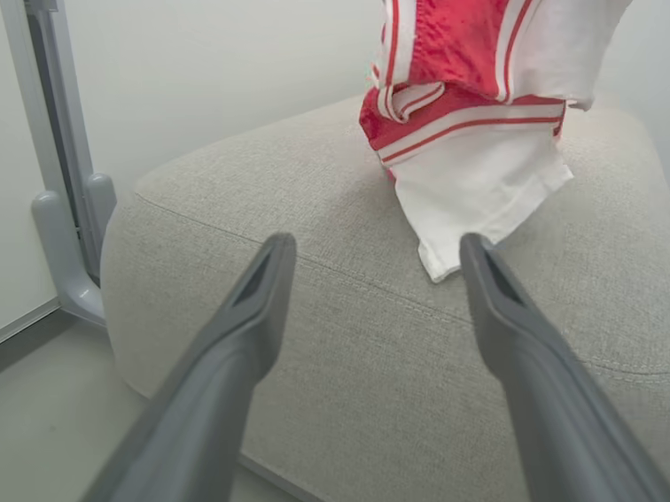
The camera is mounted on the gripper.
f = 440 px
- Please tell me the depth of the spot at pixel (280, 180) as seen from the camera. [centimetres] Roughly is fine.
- That's 40 cm.
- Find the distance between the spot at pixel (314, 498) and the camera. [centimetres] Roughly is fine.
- 44 cm or so.
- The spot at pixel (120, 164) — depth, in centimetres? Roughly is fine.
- Around 71 cm.
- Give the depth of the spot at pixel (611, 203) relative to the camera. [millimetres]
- That's 375 mm.
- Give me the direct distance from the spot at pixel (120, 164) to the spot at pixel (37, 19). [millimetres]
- Straight line: 228 mm.
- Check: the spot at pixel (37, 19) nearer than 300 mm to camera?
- no
